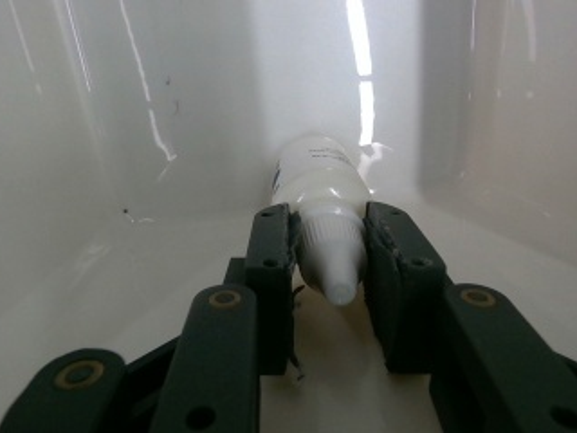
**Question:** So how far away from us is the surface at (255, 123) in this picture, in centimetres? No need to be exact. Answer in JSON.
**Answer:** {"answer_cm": 16}

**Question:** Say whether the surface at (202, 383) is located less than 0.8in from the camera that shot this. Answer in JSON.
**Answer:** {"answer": false}

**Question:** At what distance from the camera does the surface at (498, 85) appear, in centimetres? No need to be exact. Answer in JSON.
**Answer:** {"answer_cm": 15}

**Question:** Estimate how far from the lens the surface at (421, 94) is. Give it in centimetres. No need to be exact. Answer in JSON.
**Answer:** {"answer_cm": 16}

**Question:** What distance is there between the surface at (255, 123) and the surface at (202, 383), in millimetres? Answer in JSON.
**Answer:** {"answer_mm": 119}

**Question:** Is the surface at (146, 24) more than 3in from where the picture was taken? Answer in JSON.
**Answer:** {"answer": true}

